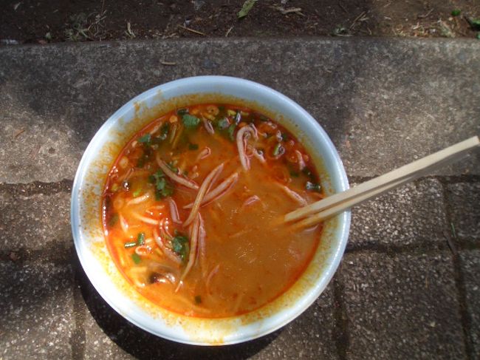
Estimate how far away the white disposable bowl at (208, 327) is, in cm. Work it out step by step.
Opposite edges: (69, 214), (350, 214)
Actual size ≈ 20.0 cm
Size in the image = 350 − 69 = 281 px
Focal length ≈ 500 px
Depth = focal length × actual size / size in the image = 500 × 20.0 / 281 = 35.6 cm
